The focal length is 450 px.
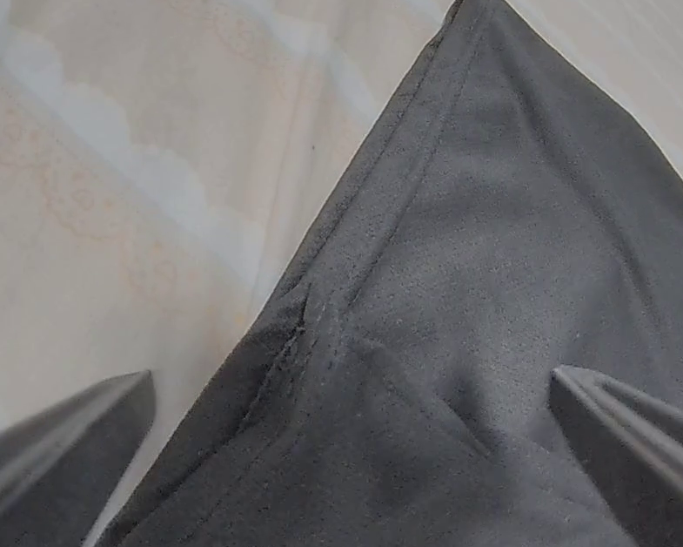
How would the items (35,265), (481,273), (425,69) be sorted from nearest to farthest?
(35,265) < (481,273) < (425,69)

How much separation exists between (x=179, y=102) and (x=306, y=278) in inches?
2.59

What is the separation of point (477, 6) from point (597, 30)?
0.146 metres

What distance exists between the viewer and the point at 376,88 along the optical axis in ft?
0.522

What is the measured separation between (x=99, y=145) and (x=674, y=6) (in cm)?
60.3

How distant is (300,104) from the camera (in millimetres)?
144

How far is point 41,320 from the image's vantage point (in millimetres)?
100

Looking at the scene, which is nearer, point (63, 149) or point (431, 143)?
point (63, 149)

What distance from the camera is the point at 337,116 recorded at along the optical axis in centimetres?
14.8

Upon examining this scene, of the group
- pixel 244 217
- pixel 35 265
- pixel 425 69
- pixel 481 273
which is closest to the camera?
pixel 35 265

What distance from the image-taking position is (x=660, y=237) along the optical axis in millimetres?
197

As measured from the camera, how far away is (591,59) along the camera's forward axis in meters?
0.235

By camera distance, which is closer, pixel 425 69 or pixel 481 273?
pixel 481 273

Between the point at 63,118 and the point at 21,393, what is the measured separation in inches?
2.90

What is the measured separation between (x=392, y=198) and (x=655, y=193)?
0.160 meters

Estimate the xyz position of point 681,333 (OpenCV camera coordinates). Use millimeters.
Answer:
(160, 36, 187)

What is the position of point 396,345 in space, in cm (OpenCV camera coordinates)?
(1.5, 2.0, 12.9)

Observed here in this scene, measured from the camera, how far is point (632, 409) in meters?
0.078

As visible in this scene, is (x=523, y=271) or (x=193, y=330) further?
(x=523, y=271)

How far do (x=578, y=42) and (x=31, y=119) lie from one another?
0.951ft

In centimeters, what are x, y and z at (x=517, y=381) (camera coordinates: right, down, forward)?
(5.6, 3.7, 14.3)

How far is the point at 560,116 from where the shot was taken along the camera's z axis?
0.601ft

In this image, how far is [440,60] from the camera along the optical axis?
172 mm
